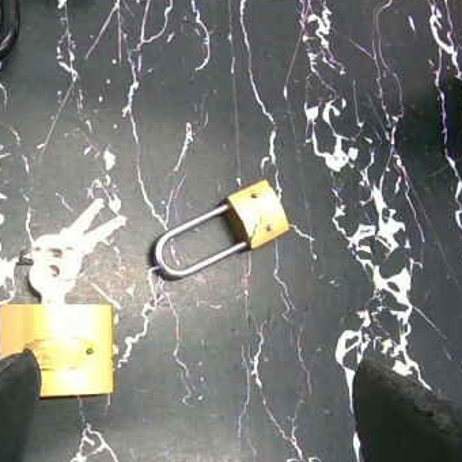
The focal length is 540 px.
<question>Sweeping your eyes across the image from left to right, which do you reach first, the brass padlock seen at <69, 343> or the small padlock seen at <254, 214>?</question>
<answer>The brass padlock</answer>
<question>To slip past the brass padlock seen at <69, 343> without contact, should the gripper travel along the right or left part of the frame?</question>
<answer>Right</answer>
